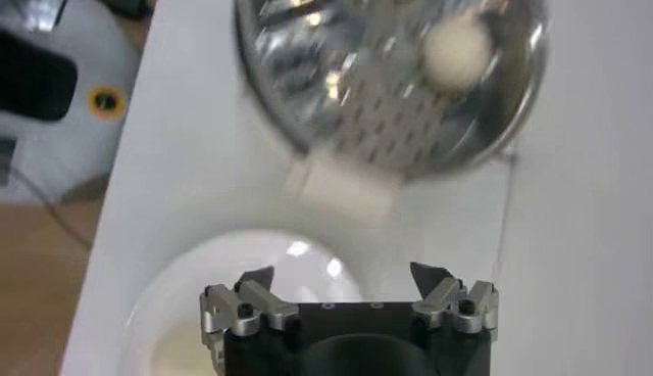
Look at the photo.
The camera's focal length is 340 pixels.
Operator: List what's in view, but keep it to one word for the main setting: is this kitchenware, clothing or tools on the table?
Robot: Kitchenware
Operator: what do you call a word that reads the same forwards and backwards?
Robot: It's called a palindrome.
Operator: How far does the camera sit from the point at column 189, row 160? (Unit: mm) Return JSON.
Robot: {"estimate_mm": 433}
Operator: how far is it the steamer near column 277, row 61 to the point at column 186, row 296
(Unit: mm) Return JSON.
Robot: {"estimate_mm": 300}
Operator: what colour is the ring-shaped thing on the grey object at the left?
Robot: yellow-orange
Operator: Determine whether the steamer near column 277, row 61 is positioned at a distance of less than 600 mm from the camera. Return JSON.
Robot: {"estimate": true}
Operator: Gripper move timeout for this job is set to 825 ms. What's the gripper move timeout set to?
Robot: The gripper move timeout is 825 ms.
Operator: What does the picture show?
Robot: A blurry view from above of a gripper over a white surface, with a shiny metal container with holes in its base holding a pale round item, and a white plate nearby.
